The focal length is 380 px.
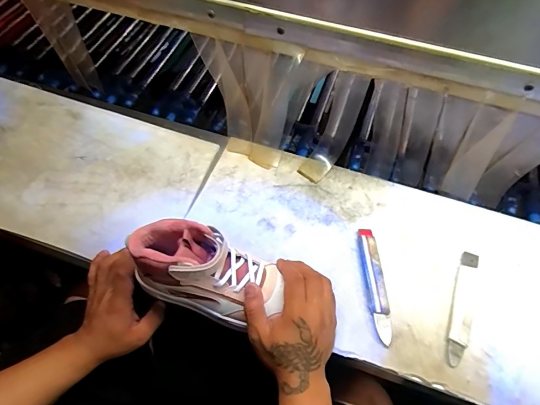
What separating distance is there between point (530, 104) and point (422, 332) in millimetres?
318

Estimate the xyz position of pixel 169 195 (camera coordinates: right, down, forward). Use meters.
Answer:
(-0.164, -0.011, 0.612)

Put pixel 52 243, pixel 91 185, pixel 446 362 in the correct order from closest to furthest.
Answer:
pixel 446 362 → pixel 52 243 → pixel 91 185

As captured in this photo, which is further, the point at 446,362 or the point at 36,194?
the point at 36,194

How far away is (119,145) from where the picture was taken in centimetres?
66.9

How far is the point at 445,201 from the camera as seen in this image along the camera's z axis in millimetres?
633

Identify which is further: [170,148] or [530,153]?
[170,148]

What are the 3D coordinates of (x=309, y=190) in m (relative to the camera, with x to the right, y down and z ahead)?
(0.066, -0.020, 0.628)

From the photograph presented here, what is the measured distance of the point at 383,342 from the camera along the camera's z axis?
493mm

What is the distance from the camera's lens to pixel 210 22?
0.53m

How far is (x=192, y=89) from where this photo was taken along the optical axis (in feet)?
2.82

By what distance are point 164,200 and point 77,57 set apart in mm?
518

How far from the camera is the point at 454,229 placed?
23.51 inches

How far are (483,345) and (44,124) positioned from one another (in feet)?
2.58

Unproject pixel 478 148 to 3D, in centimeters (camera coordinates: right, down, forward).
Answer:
(30.7, -8.0, 55.5)

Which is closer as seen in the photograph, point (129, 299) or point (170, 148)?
point (129, 299)

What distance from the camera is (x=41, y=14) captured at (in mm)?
889

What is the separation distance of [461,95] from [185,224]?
15.22 inches

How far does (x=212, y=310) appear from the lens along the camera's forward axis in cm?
47.8

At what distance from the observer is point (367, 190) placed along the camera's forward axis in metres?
0.63

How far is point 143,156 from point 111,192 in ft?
0.28

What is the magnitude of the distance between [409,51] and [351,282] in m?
0.31

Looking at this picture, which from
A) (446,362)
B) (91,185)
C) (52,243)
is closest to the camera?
(446,362)
